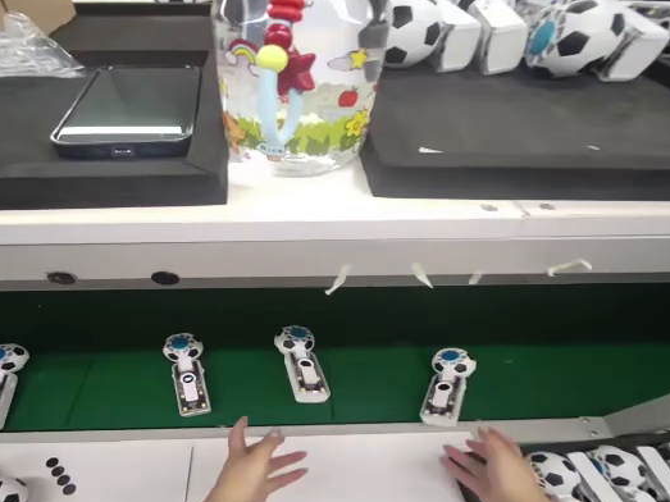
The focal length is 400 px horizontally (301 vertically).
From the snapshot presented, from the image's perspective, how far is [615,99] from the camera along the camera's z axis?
0.37 m

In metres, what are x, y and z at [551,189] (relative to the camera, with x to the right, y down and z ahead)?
(0.114, -0.042, 0.246)

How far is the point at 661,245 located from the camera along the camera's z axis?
284mm

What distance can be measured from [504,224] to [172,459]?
583 millimetres

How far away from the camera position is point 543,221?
240mm

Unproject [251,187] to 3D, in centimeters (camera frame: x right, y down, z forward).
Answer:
(-4.9, -4.8, 23.6)

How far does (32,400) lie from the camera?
21.81 inches

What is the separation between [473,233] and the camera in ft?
0.76

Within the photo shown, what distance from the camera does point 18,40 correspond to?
1.059ft

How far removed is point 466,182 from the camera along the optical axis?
24.0 cm

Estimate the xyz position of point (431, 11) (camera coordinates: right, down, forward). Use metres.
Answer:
(0.072, -0.249, 0.374)

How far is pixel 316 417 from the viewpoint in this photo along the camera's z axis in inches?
23.61

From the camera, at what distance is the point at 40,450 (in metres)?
0.49
